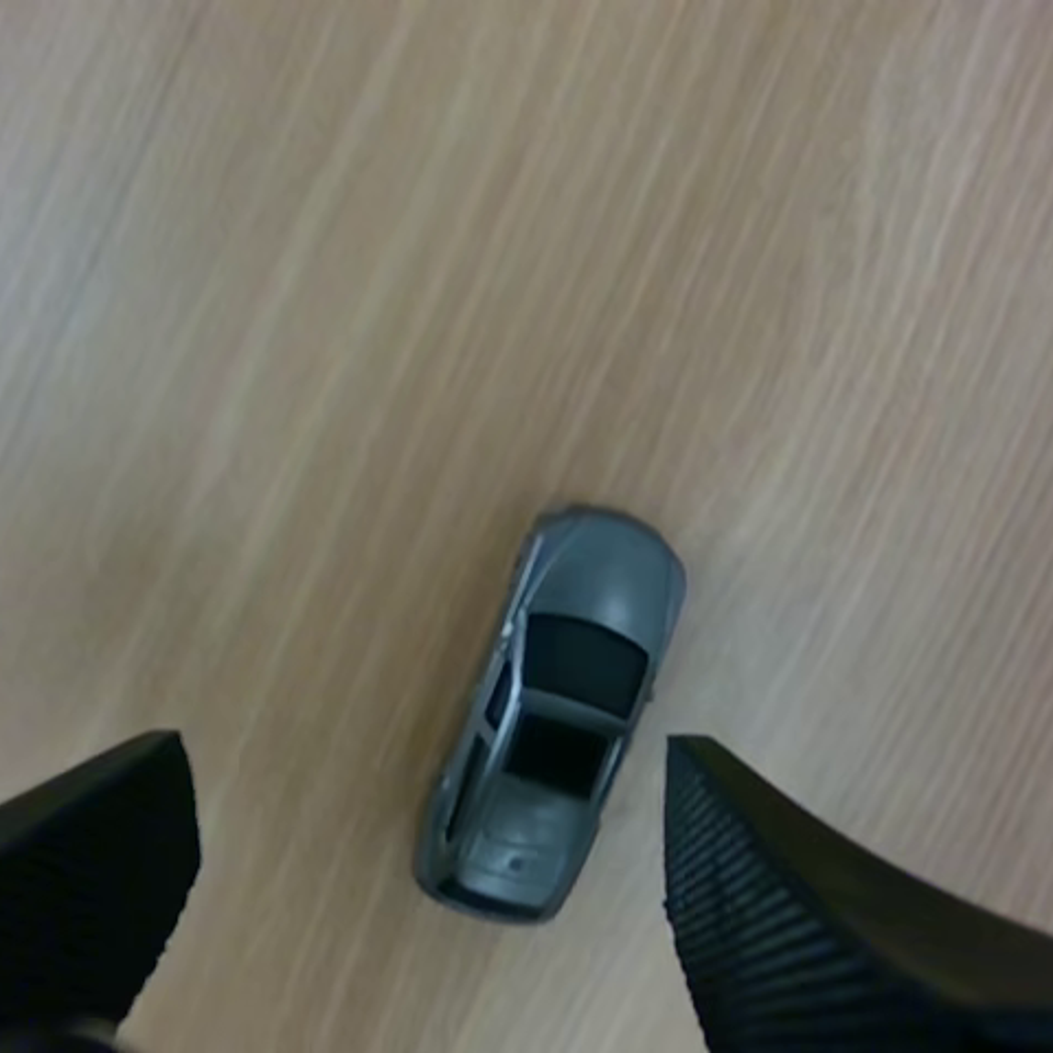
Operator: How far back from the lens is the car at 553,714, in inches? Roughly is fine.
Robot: About 5in.
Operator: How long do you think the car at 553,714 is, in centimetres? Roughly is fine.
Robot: I make the car at 553,714 about 7cm.
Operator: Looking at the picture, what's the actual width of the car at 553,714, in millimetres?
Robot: Something like 25mm.
